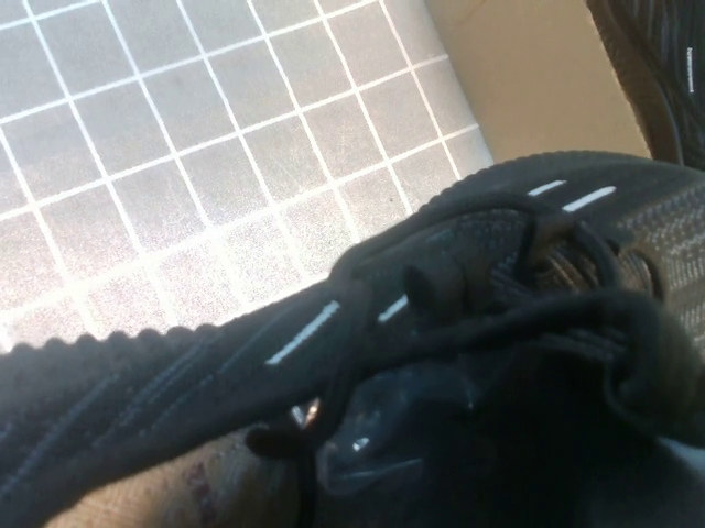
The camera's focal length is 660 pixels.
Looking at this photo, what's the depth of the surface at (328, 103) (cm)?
40.1 cm
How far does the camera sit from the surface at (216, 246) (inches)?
14.6 in
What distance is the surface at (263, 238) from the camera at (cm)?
37.9 cm
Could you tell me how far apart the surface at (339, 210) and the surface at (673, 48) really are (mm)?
222 mm
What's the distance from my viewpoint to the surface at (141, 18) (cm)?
37.6 cm
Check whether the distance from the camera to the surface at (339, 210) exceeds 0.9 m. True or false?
false
